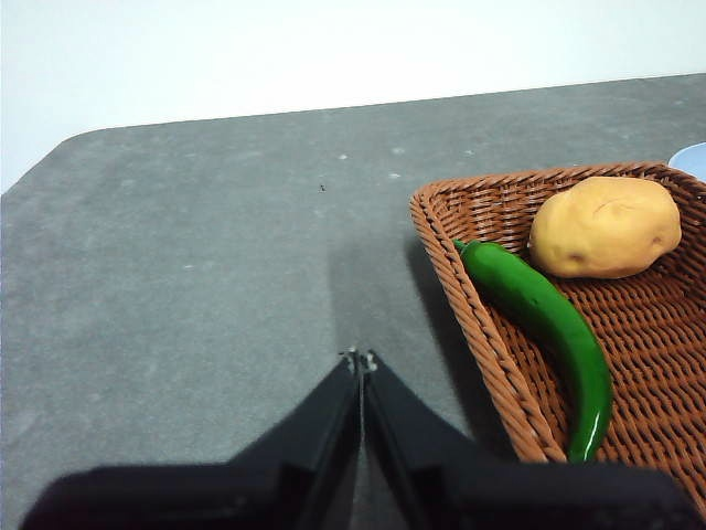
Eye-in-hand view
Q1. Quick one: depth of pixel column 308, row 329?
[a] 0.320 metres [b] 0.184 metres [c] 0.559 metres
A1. a

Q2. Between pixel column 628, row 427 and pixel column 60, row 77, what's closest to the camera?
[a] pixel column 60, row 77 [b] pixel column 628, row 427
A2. b

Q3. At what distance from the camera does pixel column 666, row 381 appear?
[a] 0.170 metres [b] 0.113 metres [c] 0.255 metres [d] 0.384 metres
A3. c

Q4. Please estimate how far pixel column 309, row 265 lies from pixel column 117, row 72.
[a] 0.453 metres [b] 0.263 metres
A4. a

